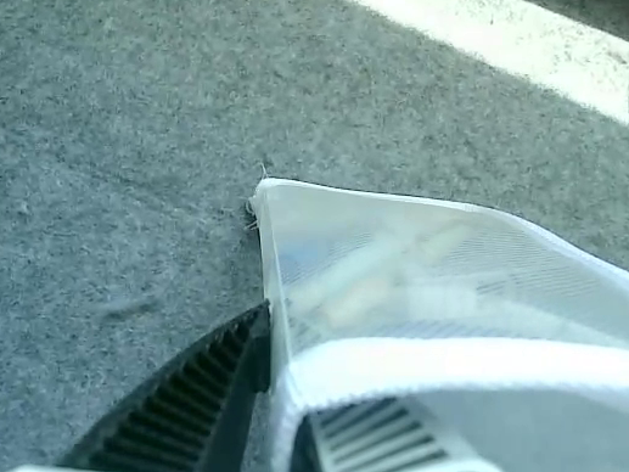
> Need depth of the spot at column 12, row 212 from the camera.
about 27.3 cm
> quick q: the spot at column 56, row 365 farther from cam than the spot at column 567, row 225? Return a boolean.
false
> What distance is the spot at column 460, row 72 from the camera at?
about 32.0 cm
> Estimate the camera's range to the spot at column 52, row 9.
about 30.1 cm
> How far off is the spot at column 567, row 225 from the spot at column 189, row 269?
about 20.2 cm
> Give the depth of the spot at column 189, row 269 relative to the camera.
about 27.6 cm
